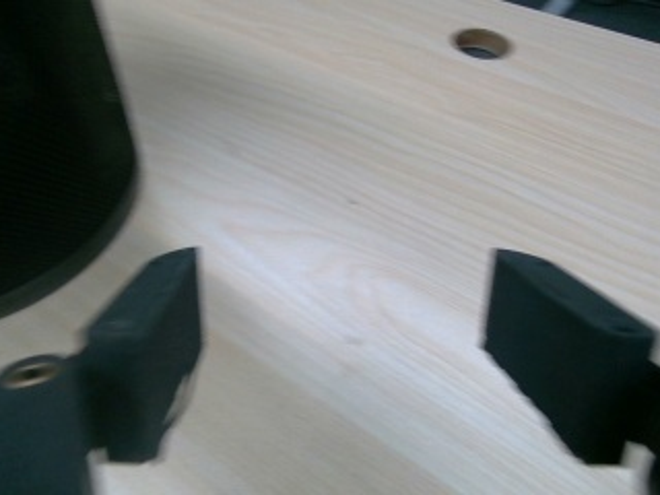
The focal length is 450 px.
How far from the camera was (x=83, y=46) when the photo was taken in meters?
0.193

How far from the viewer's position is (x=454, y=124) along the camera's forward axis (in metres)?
0.318

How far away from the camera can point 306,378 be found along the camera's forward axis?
0.202 meters

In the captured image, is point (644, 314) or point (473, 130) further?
point (473, 130)

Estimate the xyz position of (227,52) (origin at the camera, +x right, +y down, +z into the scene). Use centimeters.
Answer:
(-8.4, -15.9, 36.0)

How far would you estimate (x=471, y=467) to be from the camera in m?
0.185

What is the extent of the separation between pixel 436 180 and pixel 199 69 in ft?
0.669

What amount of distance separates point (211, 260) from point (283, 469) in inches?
4.36

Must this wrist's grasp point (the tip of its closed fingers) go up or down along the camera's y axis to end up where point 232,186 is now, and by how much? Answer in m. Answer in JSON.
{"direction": "up", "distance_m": 0.046}

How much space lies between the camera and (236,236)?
249mm

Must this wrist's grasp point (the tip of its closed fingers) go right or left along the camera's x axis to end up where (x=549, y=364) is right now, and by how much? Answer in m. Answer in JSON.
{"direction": "right", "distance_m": 0.036}

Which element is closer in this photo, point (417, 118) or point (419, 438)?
point (419, 438)

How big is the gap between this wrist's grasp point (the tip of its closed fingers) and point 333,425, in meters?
0.104

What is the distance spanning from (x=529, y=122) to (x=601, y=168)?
56mm

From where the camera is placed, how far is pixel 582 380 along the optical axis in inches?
2.87

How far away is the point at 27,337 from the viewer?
0.205m

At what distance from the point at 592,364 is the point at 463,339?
0.153 m

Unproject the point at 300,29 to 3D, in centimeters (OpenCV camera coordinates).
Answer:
(-2.6, -18.8, 38.5)

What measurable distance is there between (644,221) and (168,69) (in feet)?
1.122

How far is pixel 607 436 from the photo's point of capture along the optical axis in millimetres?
73

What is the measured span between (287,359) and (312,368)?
0.040 feet

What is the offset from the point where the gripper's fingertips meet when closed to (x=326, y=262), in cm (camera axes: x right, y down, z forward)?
(-0.4, 0.0, 12.9)

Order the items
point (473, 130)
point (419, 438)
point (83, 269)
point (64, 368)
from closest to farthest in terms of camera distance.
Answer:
point (64, 368) < point (419, 438) < point (83, 269) < point (473, 130)

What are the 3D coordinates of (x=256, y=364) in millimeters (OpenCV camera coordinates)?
(-34, 54, 205)

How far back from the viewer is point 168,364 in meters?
0.075

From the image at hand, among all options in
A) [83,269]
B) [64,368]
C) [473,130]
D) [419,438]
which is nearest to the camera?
[64,368]
